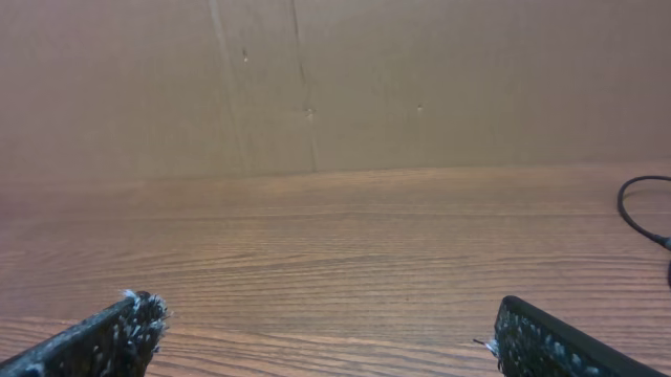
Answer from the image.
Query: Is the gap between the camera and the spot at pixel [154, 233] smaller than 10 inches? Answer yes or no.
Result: No
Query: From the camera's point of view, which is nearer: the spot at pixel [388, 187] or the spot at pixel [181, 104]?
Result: The spot at pixel [388, 187] is closer.
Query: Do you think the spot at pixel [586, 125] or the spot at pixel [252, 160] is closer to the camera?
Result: The spot at pixel [586, 125] sits closer.
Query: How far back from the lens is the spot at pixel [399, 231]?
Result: Roughly 17.5 inches.
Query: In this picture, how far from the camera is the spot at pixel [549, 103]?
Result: About 21.2 inches.
